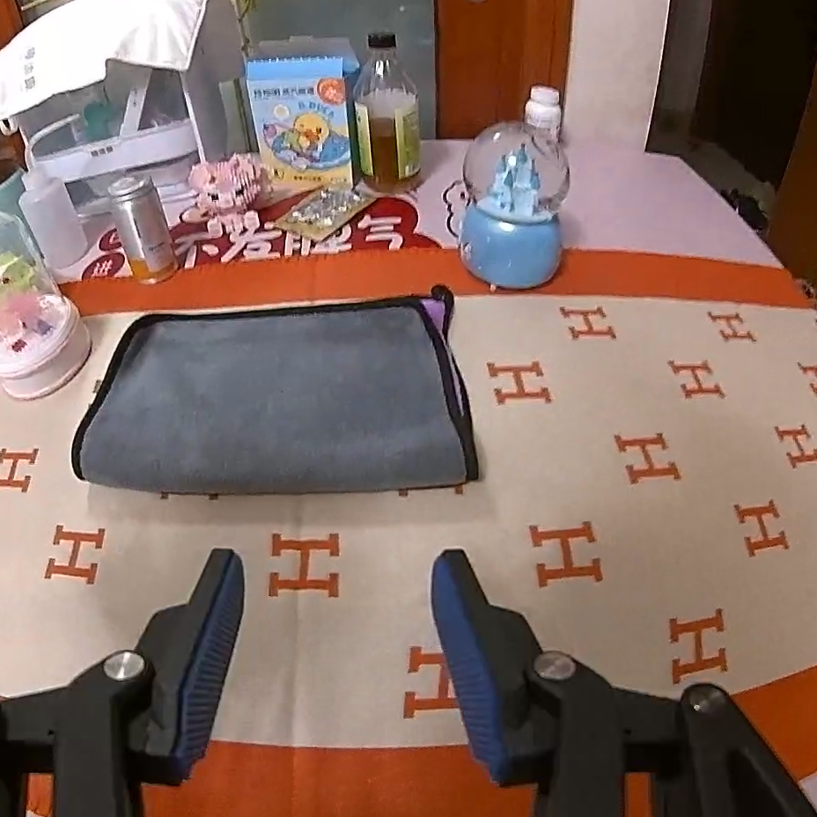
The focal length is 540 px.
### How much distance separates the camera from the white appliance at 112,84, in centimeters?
51.9 centimeters

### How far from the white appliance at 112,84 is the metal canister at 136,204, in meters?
0.214 meters

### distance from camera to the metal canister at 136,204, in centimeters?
47.4 centimeters

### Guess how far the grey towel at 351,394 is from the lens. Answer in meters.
0.408 meters

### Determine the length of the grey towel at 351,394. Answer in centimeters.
30.0 centimeters

